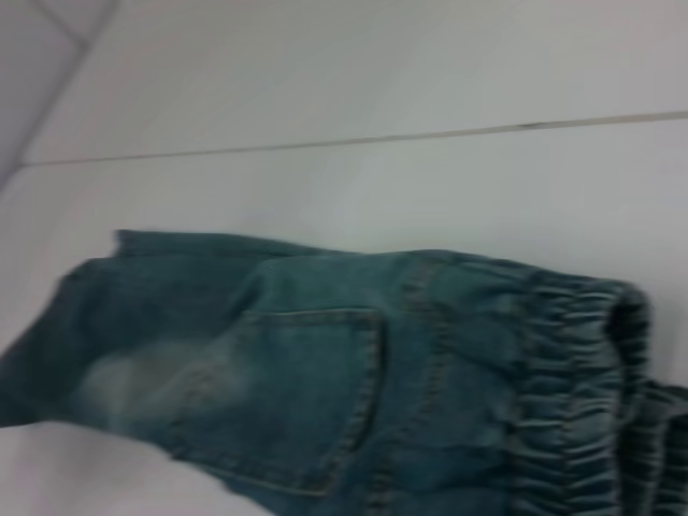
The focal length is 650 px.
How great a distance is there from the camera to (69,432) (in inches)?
20.45

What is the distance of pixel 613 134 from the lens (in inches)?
15.25

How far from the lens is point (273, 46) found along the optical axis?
0.660 metres

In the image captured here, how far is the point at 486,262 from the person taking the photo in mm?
357

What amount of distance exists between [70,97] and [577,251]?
2.480 ft

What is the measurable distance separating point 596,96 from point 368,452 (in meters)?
0.257

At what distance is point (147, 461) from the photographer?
17.90 inches

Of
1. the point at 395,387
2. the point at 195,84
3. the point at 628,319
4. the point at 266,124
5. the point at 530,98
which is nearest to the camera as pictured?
the point at 628,319

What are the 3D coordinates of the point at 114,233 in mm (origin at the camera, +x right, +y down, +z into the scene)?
(-232, -26, 643)

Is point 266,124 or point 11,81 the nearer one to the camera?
point 266,124

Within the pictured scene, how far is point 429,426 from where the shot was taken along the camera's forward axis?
1.115ft

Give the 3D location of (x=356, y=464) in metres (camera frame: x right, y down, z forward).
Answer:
(0.003, 0.111, 0.354)

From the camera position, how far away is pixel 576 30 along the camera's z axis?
446mm

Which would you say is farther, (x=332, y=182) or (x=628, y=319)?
(x=332, y=182)

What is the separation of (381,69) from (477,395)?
12.33 inches

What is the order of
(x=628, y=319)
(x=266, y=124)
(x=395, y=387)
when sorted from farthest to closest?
(x=266, y=124), (x=395, y=387), (x=628, y=319)

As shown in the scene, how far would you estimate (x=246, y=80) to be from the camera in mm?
655

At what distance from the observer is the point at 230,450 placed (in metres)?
0.409

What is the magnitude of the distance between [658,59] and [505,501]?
0.907ft

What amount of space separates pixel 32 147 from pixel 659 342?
81.3 cm

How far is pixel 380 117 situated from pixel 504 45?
0.105 m

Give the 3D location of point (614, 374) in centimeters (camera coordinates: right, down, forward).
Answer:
(11.7, 5.1, 29.1)
